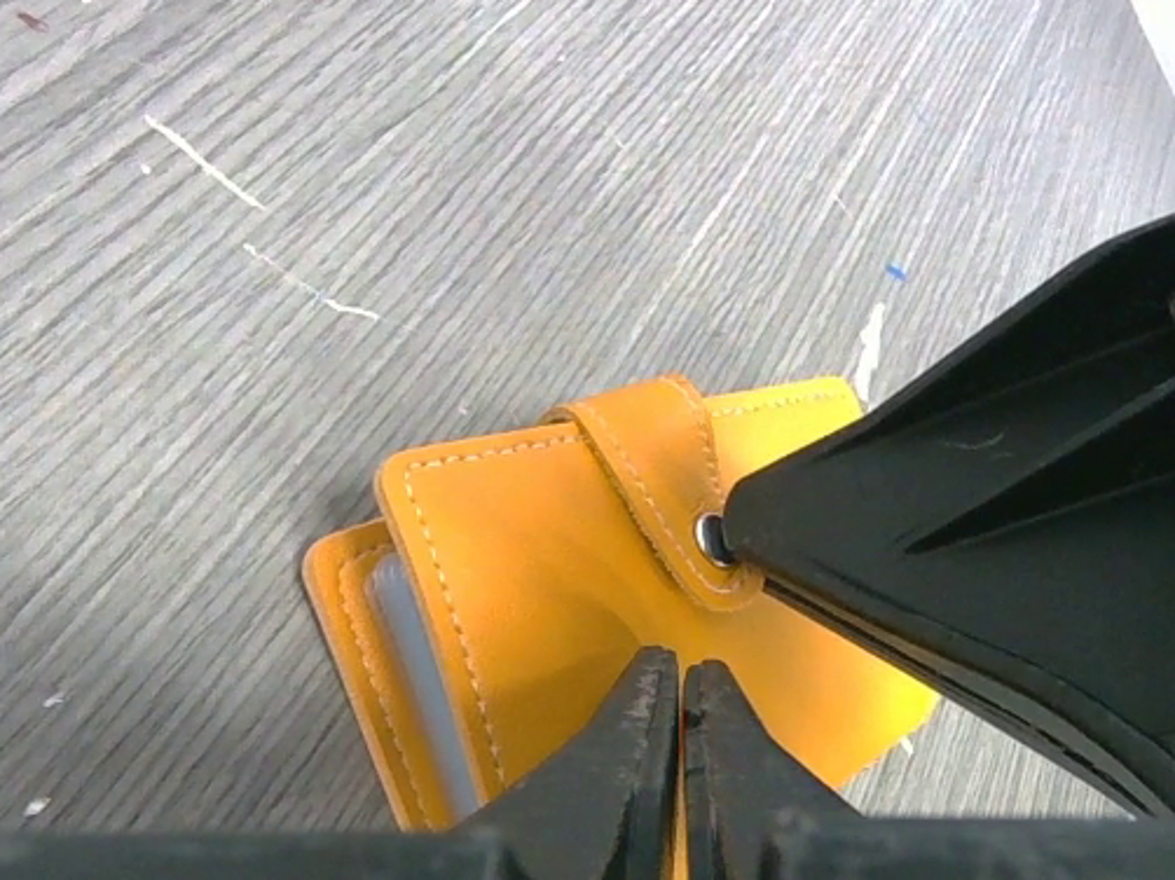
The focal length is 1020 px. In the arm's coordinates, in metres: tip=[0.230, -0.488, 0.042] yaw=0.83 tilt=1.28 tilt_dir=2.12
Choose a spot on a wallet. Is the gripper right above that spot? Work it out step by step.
Wallet: pixel (530, 569)
Spot straight below the gripper: (675, 675)
Offset right in the picture ≈ -0.024 m
Offset up in the picture ≈ 0.012 m
Picture right, in the arm's axes = (cos(yaw), sin(yaw)) = (cos(0.83), sin(0.83)) = (0.675, 0.738)
Picture up, in the arm's axes = (-sin(yaw), cos(yaw)) = (-0.738, 0.675)
Move = offset right × picture right + offset up × picture up = -0.024 × (0.675, 0.738) + 0.012 × (-0.738, 0.675) = (-0.025, -0.010) m
New position = tip + move = (0.230, -0.488) + (-0.025, -0.010) = (0.205, -0.498) m
Length of the move = √((-0.025)² + (-0.010)²) = 0.027 m
Lined up (within 0.02 m)? 0.027 ≥ 0.02, so no
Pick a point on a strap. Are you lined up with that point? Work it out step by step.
Strap: pixel (647, 424)
Spot straight below the gripper: (675, 675)
Offset right in the picture ≈ -0.005 m
Offset up in the picture ≈ 0.039 m
Picture right, in the arm's axes = (cos(yaw), sin(yaw)) = (cos(0.83), sin(0.83)) = (0.675, 0.738)
Picture up, in the arm's axes = (-sin(yaw), cos(yaw)) = (-0.738, 0.675)
Move = offset right × picture right + offset up × picture up = -0.005 × (0.675, 0.738) + 0.039 × (-0.738, 0.675) = (-0.032, 0.023) m
New position = tip + move = (0.230, -0.488) + (-0.032, 0.023) = (0.198, -0.465) m
Length of the move = √((-0.032)² + 0.023²) = 0.039 m
Lined up (within 0.02 m)? 0.039 ≥ 0.02, so no
